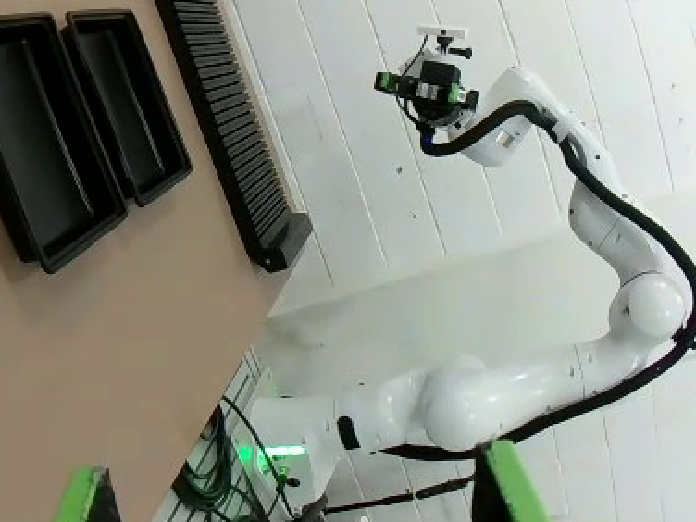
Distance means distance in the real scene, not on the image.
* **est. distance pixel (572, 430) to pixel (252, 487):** 6 ft
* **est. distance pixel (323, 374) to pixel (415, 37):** 4 ft
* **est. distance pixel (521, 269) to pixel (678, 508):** 4 ft
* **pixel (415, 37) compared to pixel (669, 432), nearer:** Pixel (415, 37)
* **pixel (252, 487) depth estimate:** 3 ft
